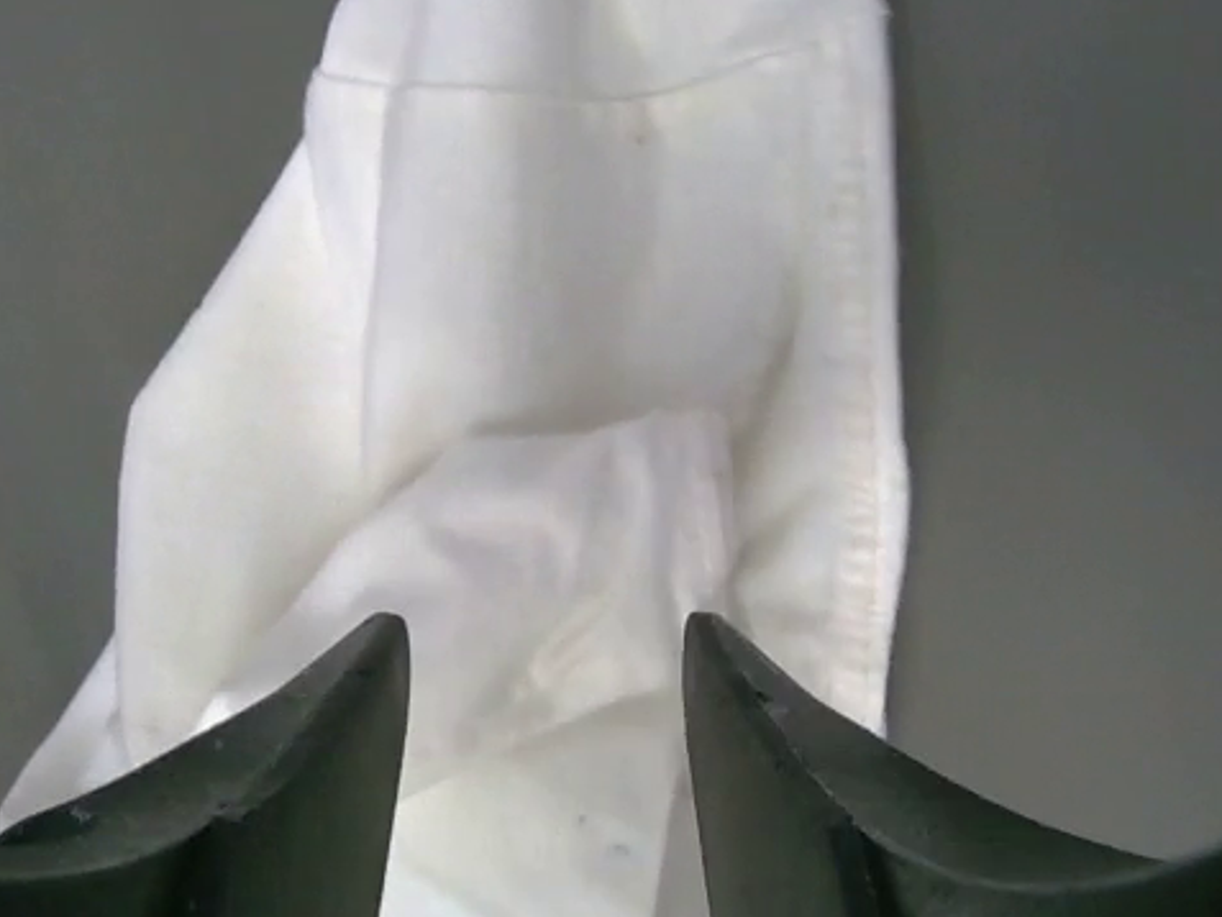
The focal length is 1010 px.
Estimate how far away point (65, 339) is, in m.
0.305
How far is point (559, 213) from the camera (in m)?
0.210
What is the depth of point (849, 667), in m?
0.231
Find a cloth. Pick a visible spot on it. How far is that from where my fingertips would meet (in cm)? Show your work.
Where the fingertips would meet: pixel (543, 631), depth ≈ 14.9 cm
Cloth: pixel (531, 377), depth ≈ 21.6 cm
Ahead = object depth − fingertip depth = 21.6 − 14.9 = 6.7 cm
Right of the fingertips ≈ -0.4 cm
Down from the fingertips ≈ -4.5 cm
Straight-line distance = √(ahead² + right² + down²) = √(6.7² + (-0.4)² + (-4.5)²) = 8.1 cm
